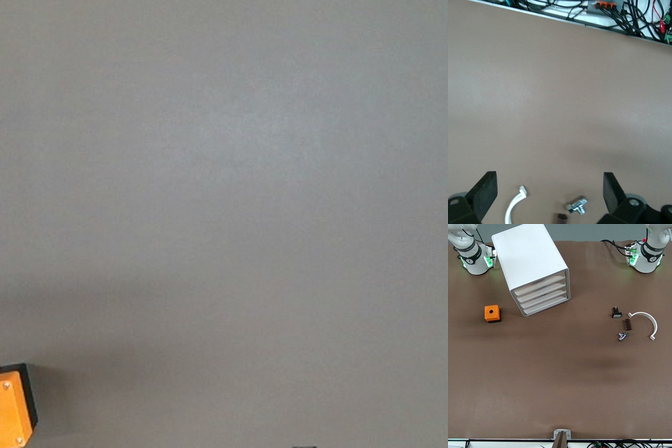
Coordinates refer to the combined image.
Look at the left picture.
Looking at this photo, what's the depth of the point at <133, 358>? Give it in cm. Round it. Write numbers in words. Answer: sixty-three centimetres
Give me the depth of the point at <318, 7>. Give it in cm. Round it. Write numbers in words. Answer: sixty-three centimetres
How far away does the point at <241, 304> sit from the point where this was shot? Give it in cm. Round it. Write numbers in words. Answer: sixty-four centimetres
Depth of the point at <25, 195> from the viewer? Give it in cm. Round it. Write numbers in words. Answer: sixty-one centimetres
